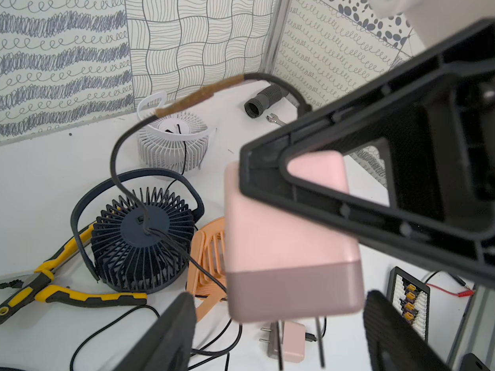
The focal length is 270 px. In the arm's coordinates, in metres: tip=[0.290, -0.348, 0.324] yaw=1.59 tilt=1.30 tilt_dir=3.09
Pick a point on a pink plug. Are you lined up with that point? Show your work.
Pink plug: at (288, 245)
Going straight down, the gripper lands at: (280, 306)
Gap right in the picture ~ -0.005 m (as if seen from straight overhead; perspective puts the point's pixel right of the landing spot)
Gap up in the picture ~ 0.005 m
Picture right, in the arm's axes = (cos(yaw), sin(yaw)) = (cos(1.59), sin(1.59)) = (-0.019, 1.000)
Picture up, in the arm's axes = (-sin(yaw), cos(yaw)) = (-1.000, -0.019)
Move = gap right * picture right + gap up * picture up = -0.005 * (-0.019, 1.000) + 0.005 * (-1.000, -0.019) = (-0.005, -0.005) m
Goal = tip + move = (0.290, -0.348) + (-0.005, -0.005) = (0.285, -0.353) m
Length of the move = sqrt((-0.005)**2 + (-0.005)**2) = 0.007 m
Lined up (within 0.02 m)? 0.007 < 0.02, so yes
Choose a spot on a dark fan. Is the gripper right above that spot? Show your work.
Dark fan: at (142, 236)
Going straight down, the gripper lands at: (280, 306)
Gap right in the picture ~ -0.123 m
Gap up in the picture ~ 0.154 m
Picture right, in the arm's axes = (cos(yaw), sin(yaw)) = (cos(1.59), sin(1.59)) = (-0.019, 1.000)
Picture up, in the arm's axes = (-sin(yaw), cos(yaw)) = (-1.000, -0.019)
Move = gap right * picture right + gap up * picture up = -0.123 * (-0.019, 1.000) + 0.154 * (-1.000, -0.019) = (-0.152, -0.126) m
Goal = tip + move = (0.290, -0.348) + (-0.152, -0.126) = (0.138, -0.474) m
Length of the move = sqrt((-0.152)**2 + (-0.126)**2) = 0.197 m
Lined up (within 0.02 m)? 0.197 >= 0.02, so no
